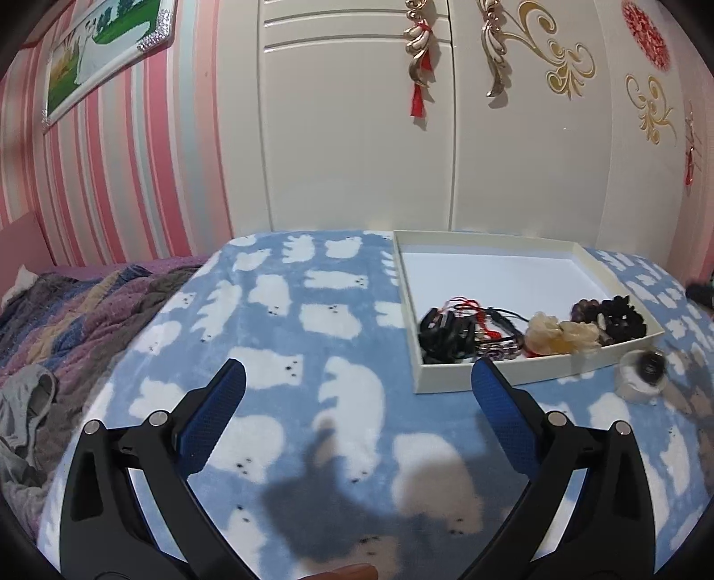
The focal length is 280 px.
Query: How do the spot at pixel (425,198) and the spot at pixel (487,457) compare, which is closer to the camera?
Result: spot at pixel (487,457)
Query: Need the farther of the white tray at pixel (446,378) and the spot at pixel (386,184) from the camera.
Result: spot at pixel (386,184)
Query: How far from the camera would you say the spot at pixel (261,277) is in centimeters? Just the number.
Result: 33.4
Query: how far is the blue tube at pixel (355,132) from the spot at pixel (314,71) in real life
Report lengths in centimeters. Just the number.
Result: not visible
